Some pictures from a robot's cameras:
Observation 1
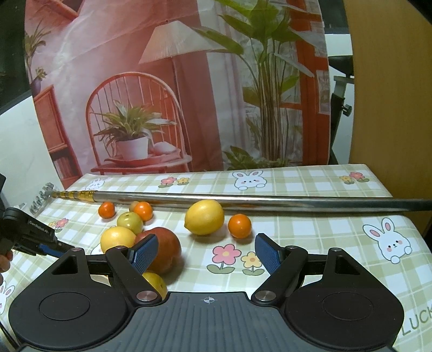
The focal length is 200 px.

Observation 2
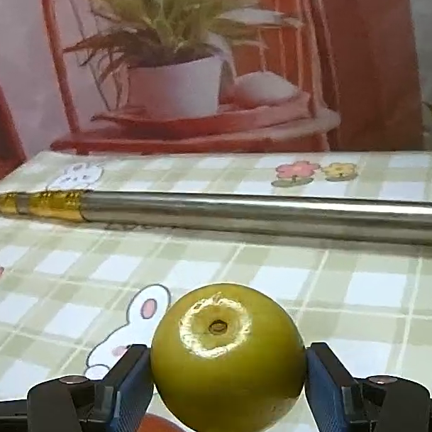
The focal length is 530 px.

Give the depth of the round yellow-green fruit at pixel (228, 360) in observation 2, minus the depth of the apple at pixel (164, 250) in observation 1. -0.12 m
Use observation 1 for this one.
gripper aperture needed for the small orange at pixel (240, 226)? Roughly 0.04 m
